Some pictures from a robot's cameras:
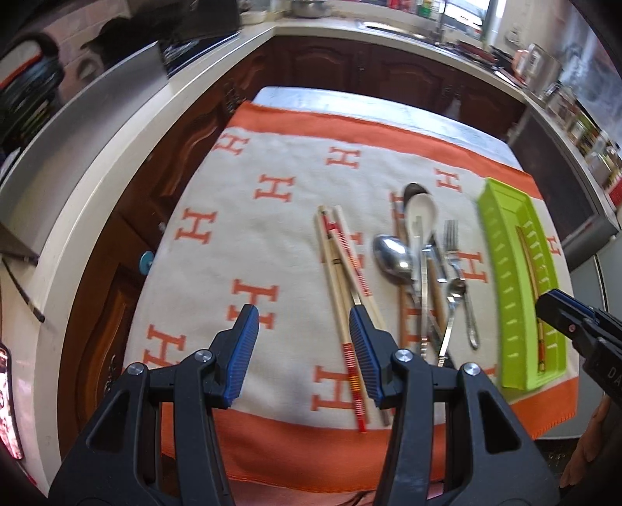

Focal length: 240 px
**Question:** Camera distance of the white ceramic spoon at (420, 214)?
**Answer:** 25.5 cm

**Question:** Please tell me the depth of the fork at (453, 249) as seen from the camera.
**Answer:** 25.2 cm

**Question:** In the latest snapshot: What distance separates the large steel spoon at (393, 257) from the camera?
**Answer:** 23.7 cm

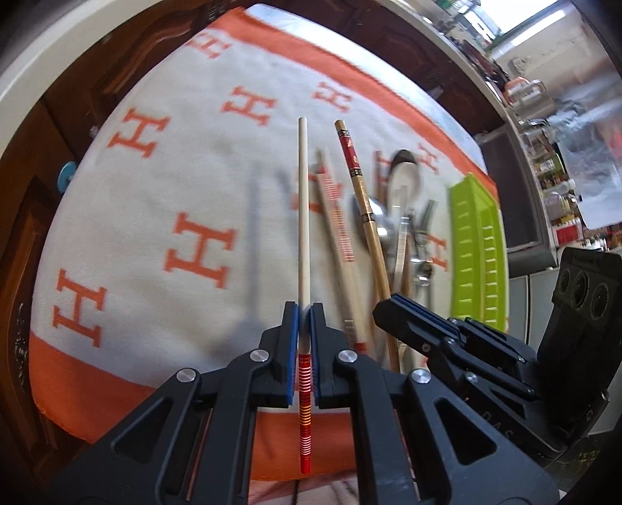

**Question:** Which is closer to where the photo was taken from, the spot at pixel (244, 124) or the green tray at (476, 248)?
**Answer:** The spot at pixel (244, 124)

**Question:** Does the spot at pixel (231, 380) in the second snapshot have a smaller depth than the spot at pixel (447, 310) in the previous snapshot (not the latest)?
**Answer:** Yes

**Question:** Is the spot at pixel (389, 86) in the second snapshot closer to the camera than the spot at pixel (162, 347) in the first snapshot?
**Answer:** No

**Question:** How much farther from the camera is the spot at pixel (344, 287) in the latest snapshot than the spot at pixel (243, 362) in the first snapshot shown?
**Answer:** 10.2 cm

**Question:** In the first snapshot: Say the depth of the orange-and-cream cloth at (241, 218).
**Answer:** 26.4 cm

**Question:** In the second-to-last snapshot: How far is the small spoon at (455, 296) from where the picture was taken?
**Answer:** 22.0 cm

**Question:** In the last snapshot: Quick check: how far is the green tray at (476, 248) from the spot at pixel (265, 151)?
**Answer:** 27.0 cm

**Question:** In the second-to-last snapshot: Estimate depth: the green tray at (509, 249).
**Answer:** 21.1 cm

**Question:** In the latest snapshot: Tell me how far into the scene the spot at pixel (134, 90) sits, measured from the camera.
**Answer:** 14.5 cm

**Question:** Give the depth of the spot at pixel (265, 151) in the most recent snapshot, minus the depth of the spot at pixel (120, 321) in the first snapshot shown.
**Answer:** -5.4 cm

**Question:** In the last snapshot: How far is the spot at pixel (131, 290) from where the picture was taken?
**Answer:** 12.5 cm

